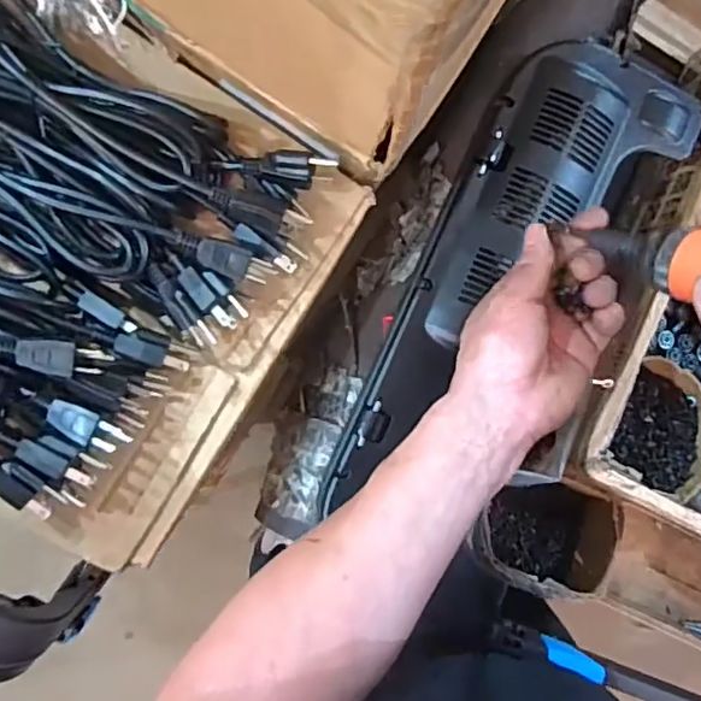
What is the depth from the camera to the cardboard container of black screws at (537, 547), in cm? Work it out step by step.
Edge pixels: (470, 541), (620, 541)
Actual span parallel to the image plane ≈ 17.2 cm
Span in the image = 620 - 470 = 150 px
Focal length ≈ 680 px
Depth = focal length × actual span / span in the image = 680 × 17.2 / 150 = 78.0 cm
